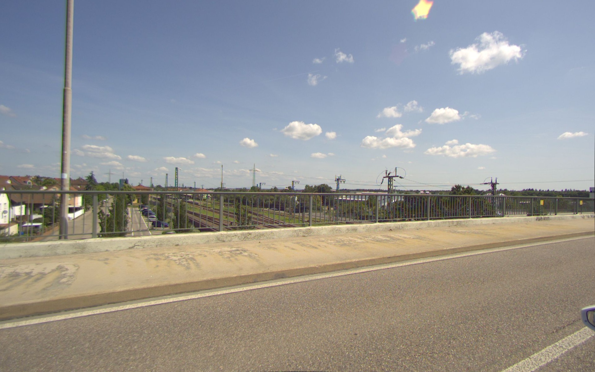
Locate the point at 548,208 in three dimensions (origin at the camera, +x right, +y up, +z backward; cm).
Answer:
(1295, -102, -1586)

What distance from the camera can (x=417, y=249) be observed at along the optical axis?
22.3 feet

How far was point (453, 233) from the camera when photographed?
29.5 ft

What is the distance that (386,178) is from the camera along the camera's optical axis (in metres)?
34.4

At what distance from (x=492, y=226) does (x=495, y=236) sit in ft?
8.44

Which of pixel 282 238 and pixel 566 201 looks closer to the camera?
pixel 282 238

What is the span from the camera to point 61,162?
232 inches

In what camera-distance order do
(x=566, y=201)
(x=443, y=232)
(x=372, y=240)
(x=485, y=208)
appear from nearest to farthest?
(x=372, y=240), (x=443, y=232), (x=485, y=208), (x=566, y=201)

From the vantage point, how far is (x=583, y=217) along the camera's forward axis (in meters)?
15.8

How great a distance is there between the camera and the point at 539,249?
7.79 meters

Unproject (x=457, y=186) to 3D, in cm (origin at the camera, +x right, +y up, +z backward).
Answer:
(3862, 52, -7469)

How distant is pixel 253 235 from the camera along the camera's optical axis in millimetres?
7497

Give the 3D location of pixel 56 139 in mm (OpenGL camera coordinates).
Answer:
(-4705, 905, -5907)

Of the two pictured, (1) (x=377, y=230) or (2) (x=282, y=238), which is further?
(1) (x=377, y=230)

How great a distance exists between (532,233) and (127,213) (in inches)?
441

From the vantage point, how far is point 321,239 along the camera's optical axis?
762 centimetres

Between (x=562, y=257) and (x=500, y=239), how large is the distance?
168 centimetres

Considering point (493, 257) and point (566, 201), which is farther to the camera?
point (566, 201)

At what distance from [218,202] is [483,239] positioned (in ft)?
23.0

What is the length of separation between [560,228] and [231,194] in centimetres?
1130

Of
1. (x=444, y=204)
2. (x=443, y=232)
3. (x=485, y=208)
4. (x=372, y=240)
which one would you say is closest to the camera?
(x=372, y=240)

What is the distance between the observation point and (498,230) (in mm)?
10038

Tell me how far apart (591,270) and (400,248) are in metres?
3.40
